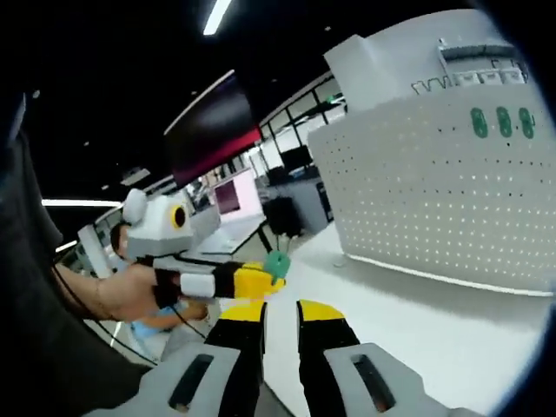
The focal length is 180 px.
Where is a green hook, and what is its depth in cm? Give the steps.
Pixel: (278, 263)
Endpoints: (269, 253), (285, 275)
Apparent size = √((285 − 269)² + (275 − 253)²) = 27 px
True size ≈ 2.9 cm
Depth = focal length × true size ÷ apparent size = 180 × 2.9 ÷ 27 = 19.3 cm
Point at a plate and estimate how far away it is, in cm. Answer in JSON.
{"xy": [433, 192], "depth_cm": 24.1}
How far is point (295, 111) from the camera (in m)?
4.190
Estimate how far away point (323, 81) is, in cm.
308.3
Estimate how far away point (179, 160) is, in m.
0.825
